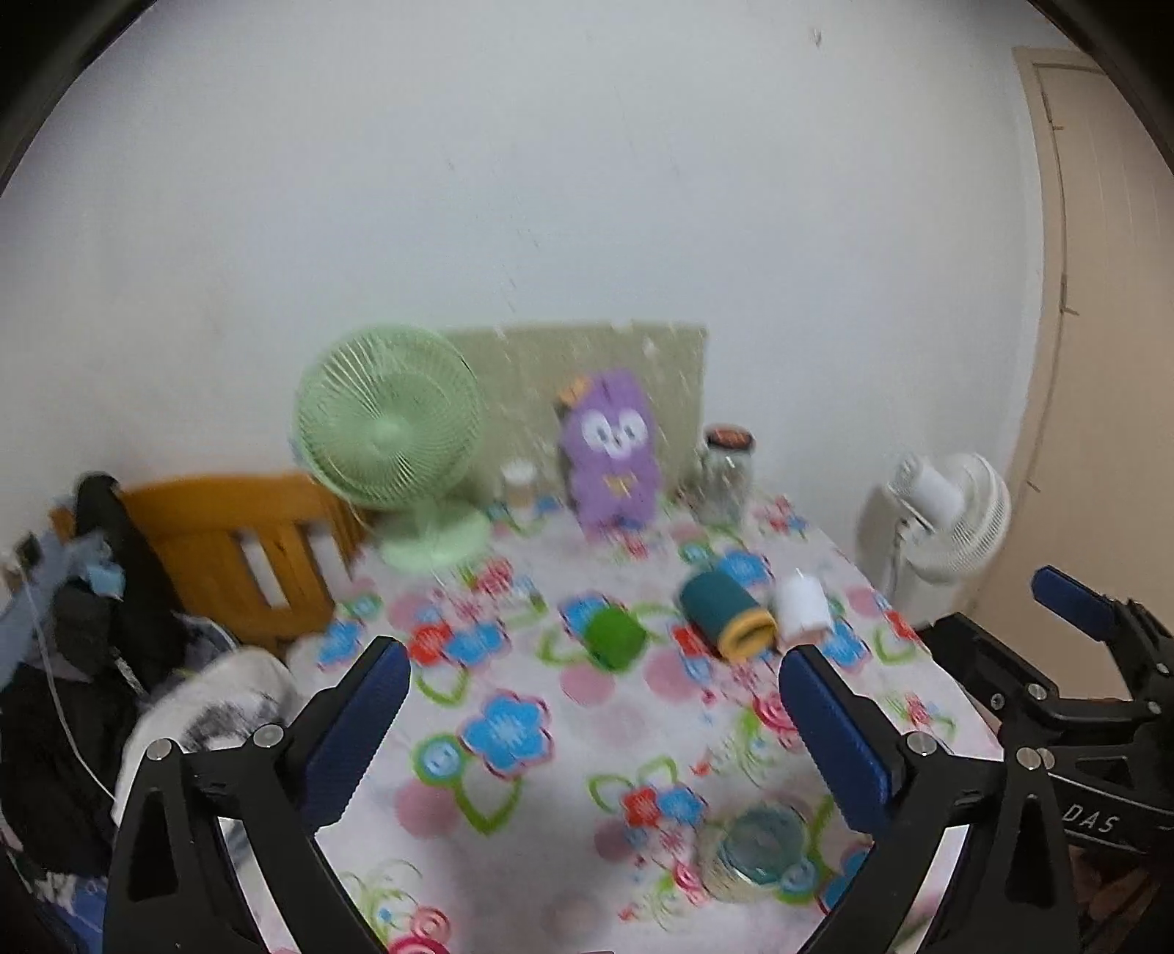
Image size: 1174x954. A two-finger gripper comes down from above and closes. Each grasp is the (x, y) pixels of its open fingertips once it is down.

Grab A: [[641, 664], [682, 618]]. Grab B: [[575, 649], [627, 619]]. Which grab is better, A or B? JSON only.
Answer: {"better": "B", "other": "slips"}

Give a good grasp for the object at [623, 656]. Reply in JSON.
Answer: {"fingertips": [[589, 658], [652, 643]]}

